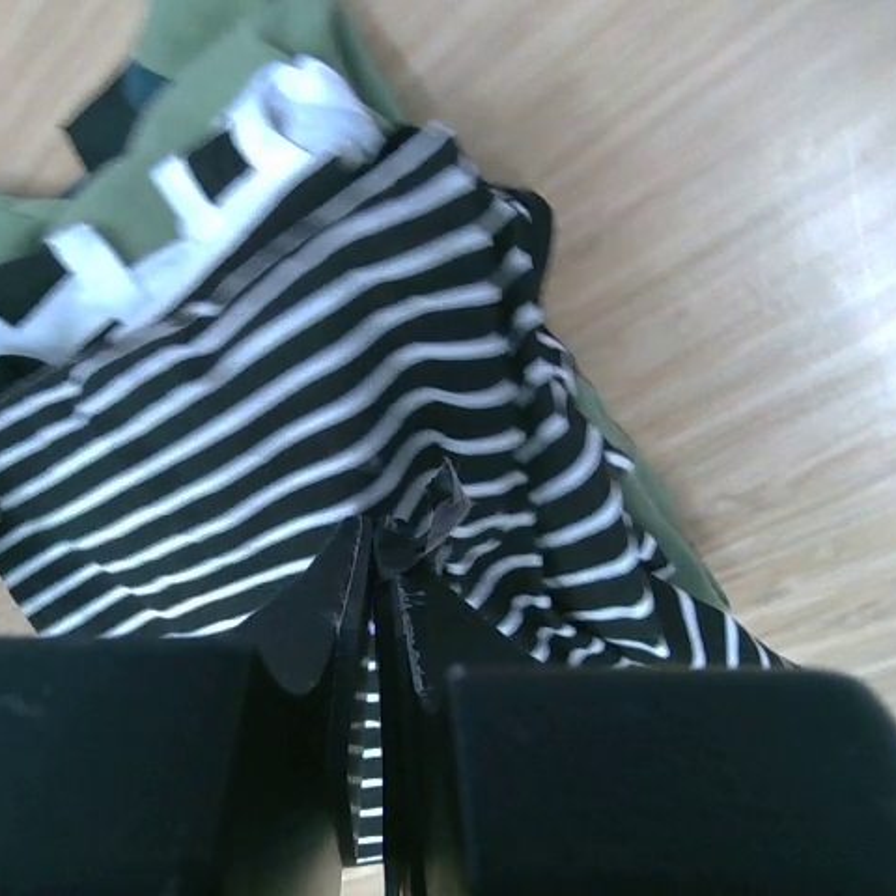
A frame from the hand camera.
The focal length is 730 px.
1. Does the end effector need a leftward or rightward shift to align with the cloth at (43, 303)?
left
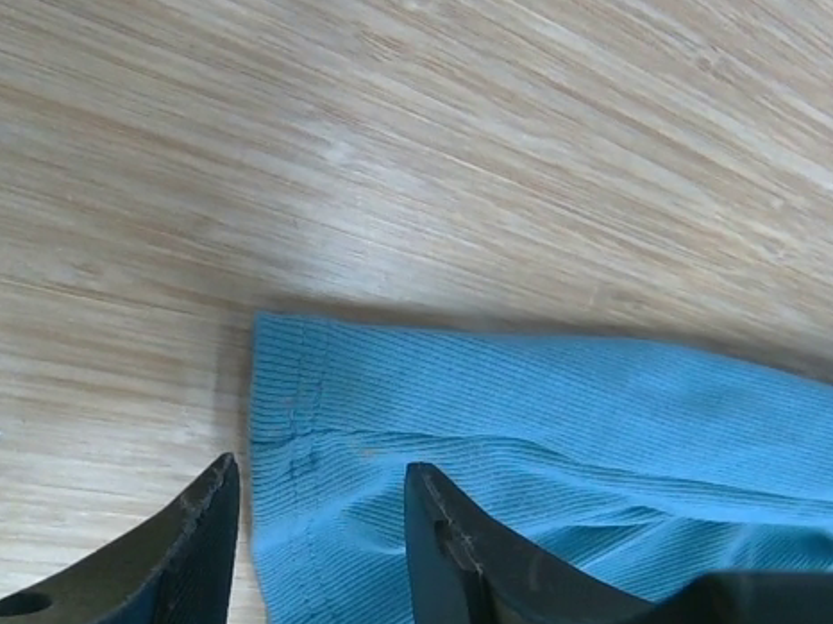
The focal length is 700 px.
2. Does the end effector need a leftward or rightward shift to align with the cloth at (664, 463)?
right
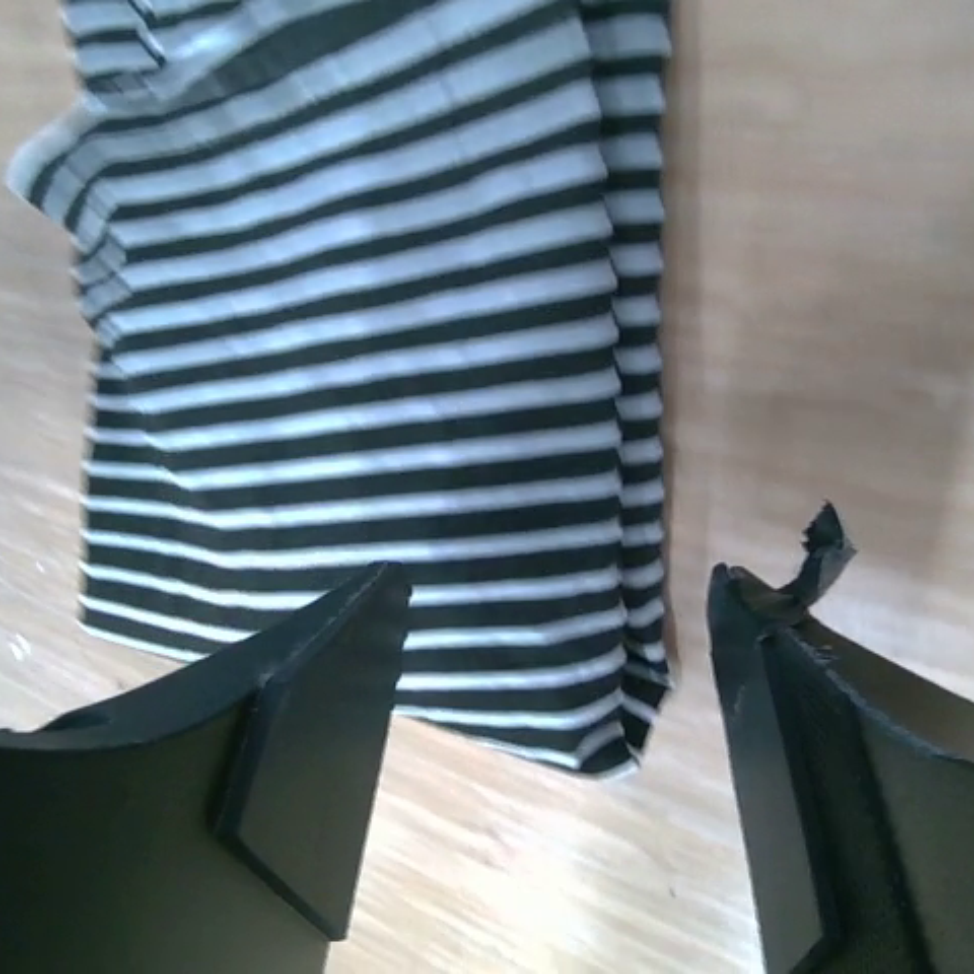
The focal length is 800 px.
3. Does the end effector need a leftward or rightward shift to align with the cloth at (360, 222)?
left
